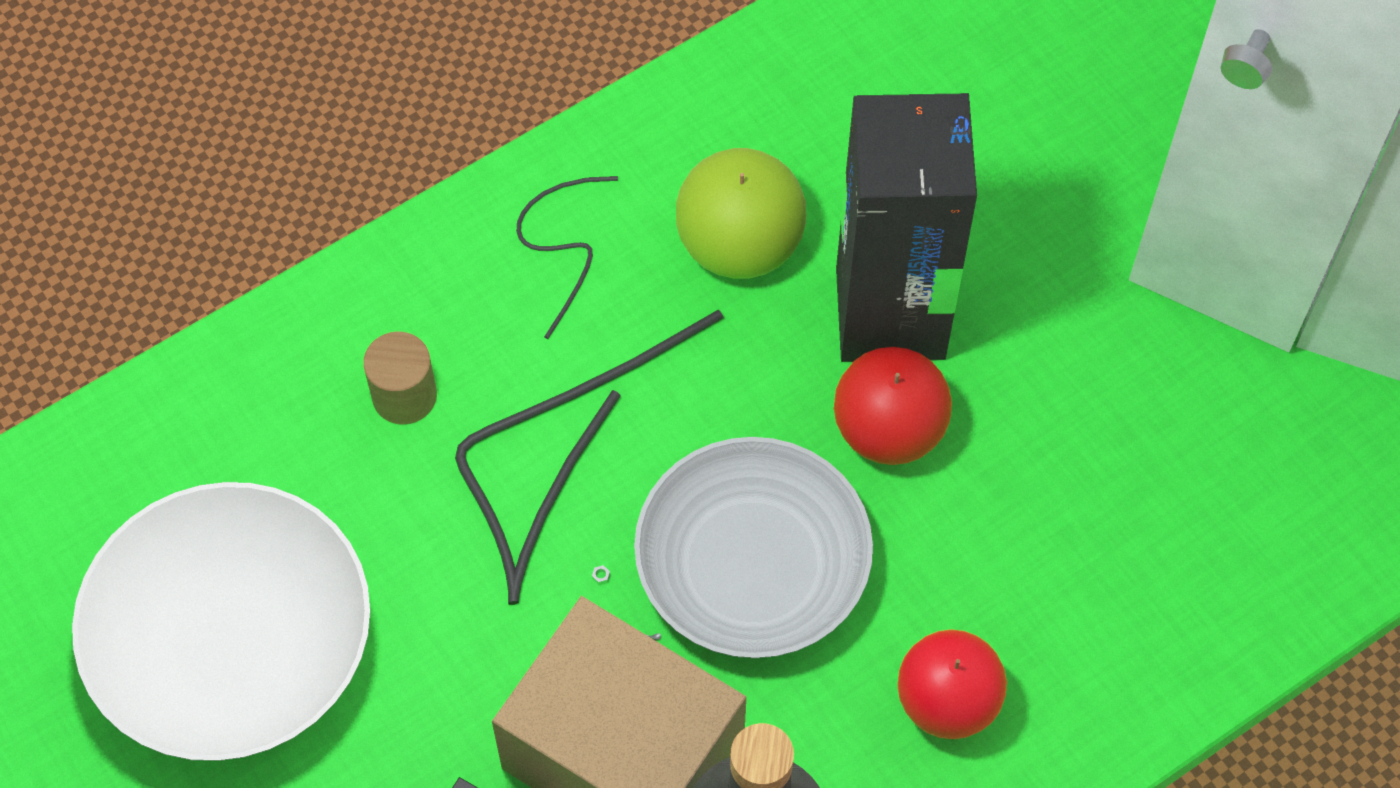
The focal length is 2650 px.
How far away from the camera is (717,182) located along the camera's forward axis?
5.423 ft

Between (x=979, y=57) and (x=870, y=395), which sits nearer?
(x=870, y=395)

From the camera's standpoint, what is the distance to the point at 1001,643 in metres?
1.600

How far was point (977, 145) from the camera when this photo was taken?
5.750 ft

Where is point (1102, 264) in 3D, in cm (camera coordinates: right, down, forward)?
(26.1, -8.4, 171.4)

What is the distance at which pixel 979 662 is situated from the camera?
5.036 feet

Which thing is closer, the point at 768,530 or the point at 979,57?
the point at 768,530

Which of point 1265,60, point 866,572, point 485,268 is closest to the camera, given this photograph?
point 1265,60

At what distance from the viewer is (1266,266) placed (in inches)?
63.48

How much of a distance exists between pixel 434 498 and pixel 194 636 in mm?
168

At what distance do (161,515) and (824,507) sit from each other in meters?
0.401

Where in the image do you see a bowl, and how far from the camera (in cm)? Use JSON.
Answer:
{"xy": [753, 547], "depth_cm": 162.3}

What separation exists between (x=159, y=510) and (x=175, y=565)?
0.040 m

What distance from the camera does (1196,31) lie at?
179.2 cm

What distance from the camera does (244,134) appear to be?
275.1cm

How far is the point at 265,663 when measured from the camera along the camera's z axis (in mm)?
1590

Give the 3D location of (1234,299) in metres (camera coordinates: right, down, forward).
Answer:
(0.336, -0.059, 1.662)

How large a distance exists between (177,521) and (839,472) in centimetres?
40.2
